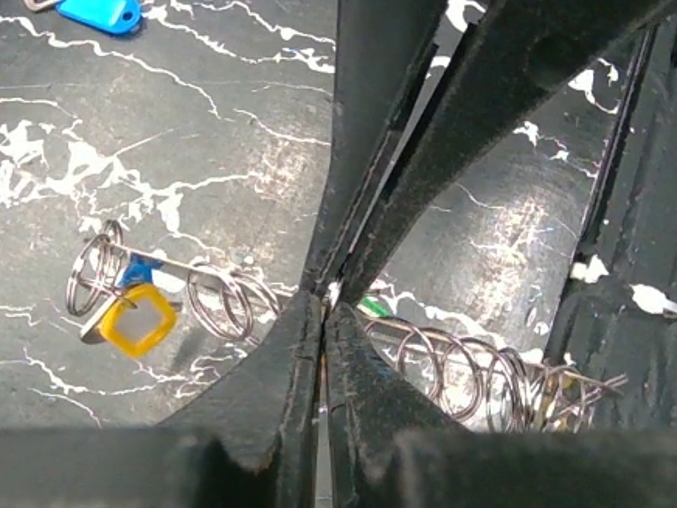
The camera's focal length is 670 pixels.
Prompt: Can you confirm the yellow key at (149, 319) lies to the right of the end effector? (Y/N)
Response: N

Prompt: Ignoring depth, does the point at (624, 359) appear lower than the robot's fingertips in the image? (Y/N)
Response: Y.

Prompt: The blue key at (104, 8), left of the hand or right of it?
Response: From what I can see, left.

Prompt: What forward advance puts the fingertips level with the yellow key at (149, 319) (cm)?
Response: Roughly 8 cm.

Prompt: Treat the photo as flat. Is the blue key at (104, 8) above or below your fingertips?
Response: In the photo, the blue key at (104, 8) is above the fingertips.

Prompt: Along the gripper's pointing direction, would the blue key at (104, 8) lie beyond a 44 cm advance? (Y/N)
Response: N

